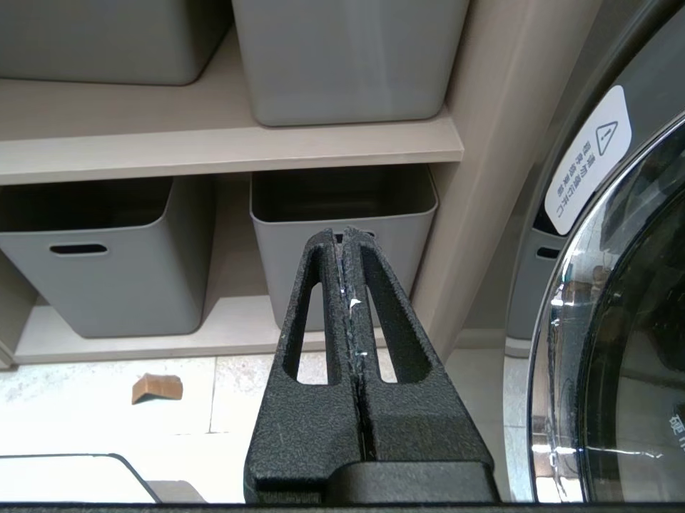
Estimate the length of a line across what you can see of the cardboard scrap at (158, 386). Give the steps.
Physical span ≈ 8.6 cm
Edge pixels: (132, 389), (182, 384)
Span in pixels = √((182 − 132)² + (389 − 384)²) = 50 px
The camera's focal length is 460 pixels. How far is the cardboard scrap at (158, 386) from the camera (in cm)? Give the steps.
Depth = focal length × physical span ÷ span in pixels = 460 × 8.6 ÷ 50 = 79.1 cm
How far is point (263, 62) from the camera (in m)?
0.489
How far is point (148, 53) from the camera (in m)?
0.598
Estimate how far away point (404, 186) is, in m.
0.747
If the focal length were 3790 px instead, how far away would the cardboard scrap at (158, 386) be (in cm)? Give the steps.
Depth = focal length × physical span ÷ span in pixels = 3790 × 8.6 ÷ 50 = 651.9 cm
